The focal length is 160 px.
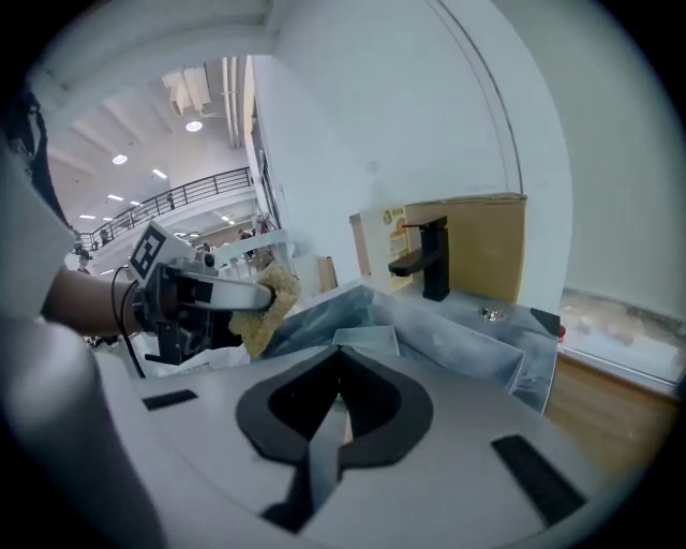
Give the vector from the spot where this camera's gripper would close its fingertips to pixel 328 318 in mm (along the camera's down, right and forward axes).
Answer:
(87, -37, 344)

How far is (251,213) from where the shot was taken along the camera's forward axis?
4.912 meters

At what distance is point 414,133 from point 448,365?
56.6 centimetres

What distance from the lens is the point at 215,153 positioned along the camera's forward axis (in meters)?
3.436

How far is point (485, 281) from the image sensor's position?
28.6 cm

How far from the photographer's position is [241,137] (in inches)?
144.19

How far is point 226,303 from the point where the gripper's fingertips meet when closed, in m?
0.107

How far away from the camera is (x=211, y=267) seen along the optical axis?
0.185 metres

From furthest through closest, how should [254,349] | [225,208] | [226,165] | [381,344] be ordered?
[225,208] → [226,165] → [381,344] → [254,349]

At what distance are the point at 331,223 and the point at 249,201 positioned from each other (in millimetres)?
5347

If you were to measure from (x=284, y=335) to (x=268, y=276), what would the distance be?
299mm

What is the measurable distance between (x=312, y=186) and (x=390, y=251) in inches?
34.00

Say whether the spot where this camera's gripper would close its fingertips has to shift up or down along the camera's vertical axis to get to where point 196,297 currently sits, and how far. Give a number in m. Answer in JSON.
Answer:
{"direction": "up", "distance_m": 0.026}

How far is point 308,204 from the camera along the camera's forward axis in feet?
3.753

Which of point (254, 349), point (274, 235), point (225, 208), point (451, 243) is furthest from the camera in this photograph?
point (225, 208)

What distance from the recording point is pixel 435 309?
296 millimetres

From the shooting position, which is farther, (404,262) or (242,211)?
(242,211)

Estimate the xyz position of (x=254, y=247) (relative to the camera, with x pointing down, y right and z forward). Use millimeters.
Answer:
(-171, -670, 1120)

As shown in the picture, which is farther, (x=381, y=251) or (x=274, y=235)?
(x=274, y=235)

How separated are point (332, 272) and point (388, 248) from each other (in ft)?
2.582

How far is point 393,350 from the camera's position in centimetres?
36.5

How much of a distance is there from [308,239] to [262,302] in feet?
4.431

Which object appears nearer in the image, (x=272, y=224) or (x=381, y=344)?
(x=381, y=344)

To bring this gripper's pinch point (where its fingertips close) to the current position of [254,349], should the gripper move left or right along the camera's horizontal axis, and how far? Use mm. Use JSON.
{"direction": "left", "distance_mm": 80}

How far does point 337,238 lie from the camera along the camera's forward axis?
92.5 centimetres

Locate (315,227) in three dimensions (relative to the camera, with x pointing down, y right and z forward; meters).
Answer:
(-0.312, -0.210, 1.172)

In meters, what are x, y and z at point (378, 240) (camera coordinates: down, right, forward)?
(-0.066, 0.079, 0.357)
